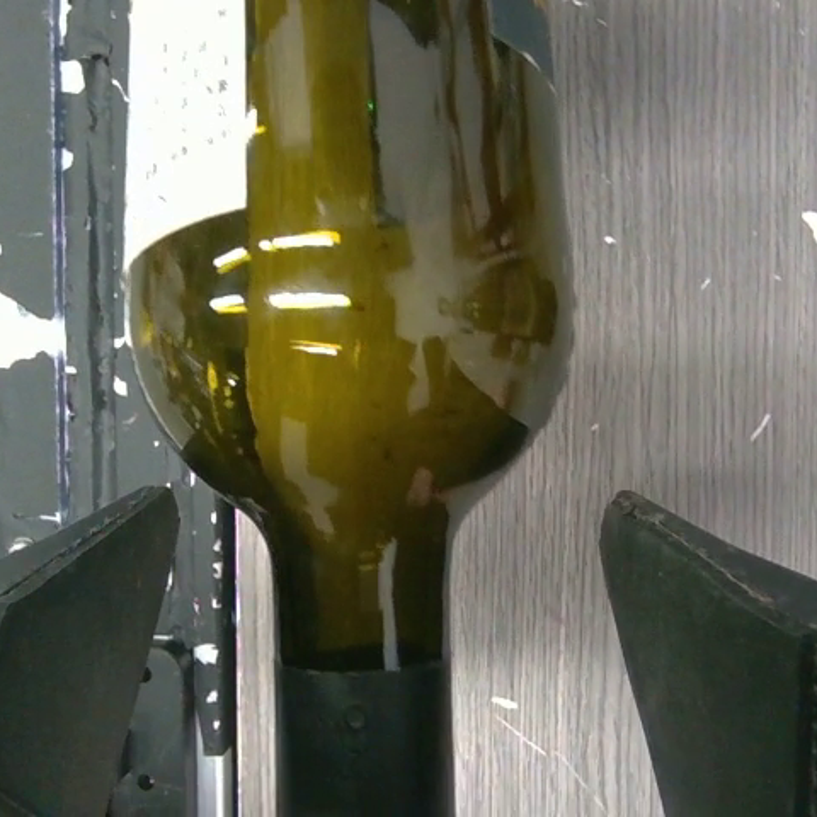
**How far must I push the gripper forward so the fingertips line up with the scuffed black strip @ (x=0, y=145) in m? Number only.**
0.17

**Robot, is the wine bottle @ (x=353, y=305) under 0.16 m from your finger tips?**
Yep

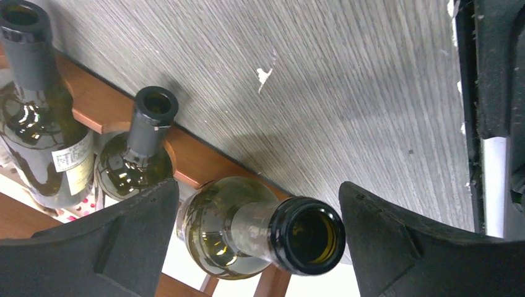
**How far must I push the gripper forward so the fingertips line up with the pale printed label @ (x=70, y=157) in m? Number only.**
0.08

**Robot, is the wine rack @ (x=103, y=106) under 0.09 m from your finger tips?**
Nope

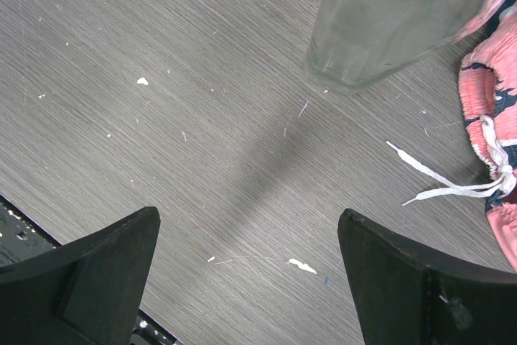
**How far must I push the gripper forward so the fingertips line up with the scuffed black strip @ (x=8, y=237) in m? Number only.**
0.08

